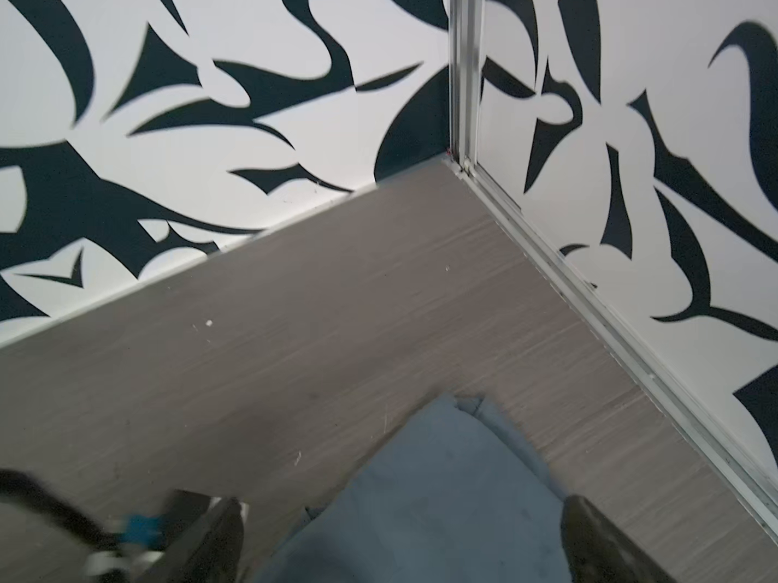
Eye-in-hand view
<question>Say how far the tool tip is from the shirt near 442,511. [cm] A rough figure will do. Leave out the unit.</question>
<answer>26</answer>
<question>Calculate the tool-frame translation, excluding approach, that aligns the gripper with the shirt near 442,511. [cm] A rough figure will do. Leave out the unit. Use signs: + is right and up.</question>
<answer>[4, -21]</answer>
